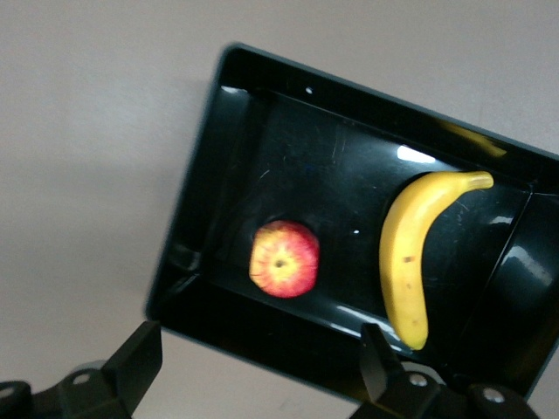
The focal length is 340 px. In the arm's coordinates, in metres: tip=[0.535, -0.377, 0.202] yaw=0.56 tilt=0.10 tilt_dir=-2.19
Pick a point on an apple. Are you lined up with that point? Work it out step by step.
Apple: pixel (286, 260)
Going straight down, the gripper lands at: (284, 262)
Offset right in the picture: about 0.001 m
Offset up in the picture: about 0.002 m
Picture right, in the arm's axes = (cos(yaw), sin(yaw)) = (cos(0.56), sin(0.56)) = (0.847, 0.531)
Picture up, in the arm's axes = (-sin(yaw), cos(yaw)) = (-0.531, 0.847)
Move = offset right * picture right + offset up * picture up = 0.001 * (0.847, 0.531) + 0.002 * (-0.531, 0.847) = (0.000, 0.002) m
Goal = tip + move = (0.535, -0.377) + (0.000, 0.002) = (0.535, -0.375) m
Distance to move = sqrt(0.000^2 + 0.002^2) = 0.002 m
Lined up (within 0.02 m)? 0.002 < 0.02, so yes
